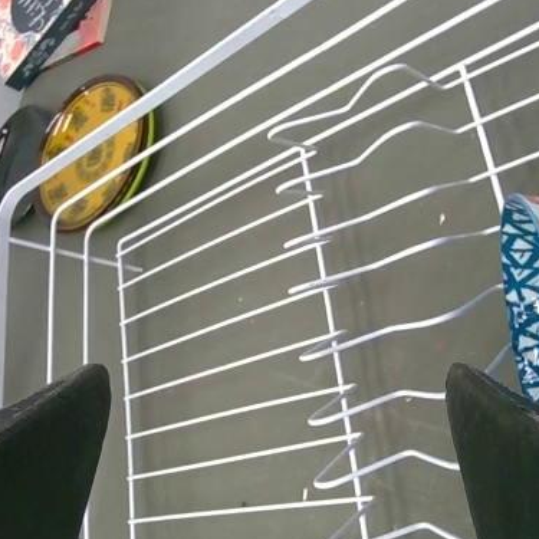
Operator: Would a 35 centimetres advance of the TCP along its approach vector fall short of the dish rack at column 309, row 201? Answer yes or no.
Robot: no
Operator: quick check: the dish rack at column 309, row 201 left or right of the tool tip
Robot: right
